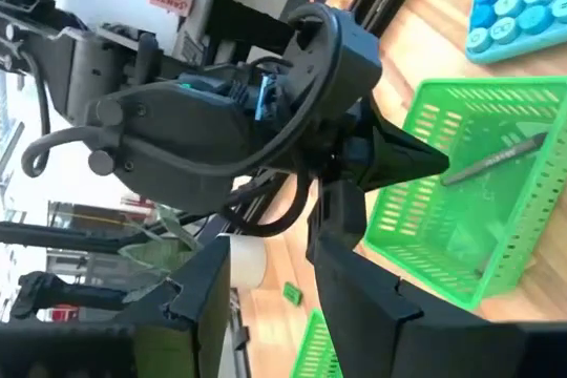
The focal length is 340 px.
the blue calculator at (516, 26) separation from fingertips:
28 centimeters
forward fingertip travel left to the grey pen at (527, 146):
15 centimeters
the grey pen at (527, 146) left or right of hand:
right
